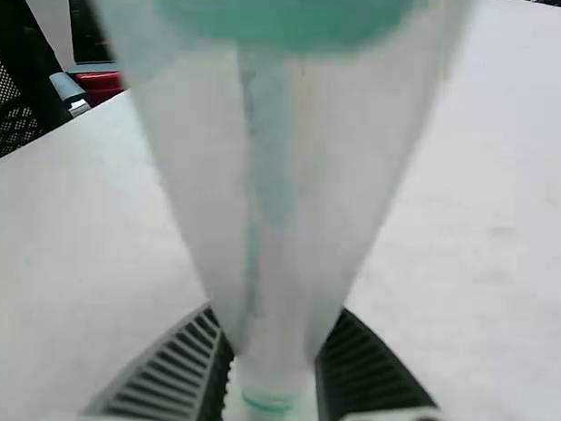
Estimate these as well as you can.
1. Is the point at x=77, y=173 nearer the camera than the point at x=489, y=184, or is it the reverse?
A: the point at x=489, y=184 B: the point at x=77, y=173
A
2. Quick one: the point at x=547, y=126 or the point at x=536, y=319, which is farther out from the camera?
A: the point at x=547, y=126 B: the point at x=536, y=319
A
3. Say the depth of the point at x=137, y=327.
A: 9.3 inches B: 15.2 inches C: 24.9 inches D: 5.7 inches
A
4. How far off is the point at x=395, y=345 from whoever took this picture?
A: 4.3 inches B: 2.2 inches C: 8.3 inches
C
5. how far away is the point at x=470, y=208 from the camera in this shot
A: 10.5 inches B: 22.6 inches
A
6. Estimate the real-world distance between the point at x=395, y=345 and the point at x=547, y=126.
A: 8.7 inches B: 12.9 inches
A
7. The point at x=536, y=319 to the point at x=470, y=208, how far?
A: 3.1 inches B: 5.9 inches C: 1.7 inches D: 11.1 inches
A
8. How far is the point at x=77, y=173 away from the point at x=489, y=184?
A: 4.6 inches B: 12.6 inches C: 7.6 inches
B
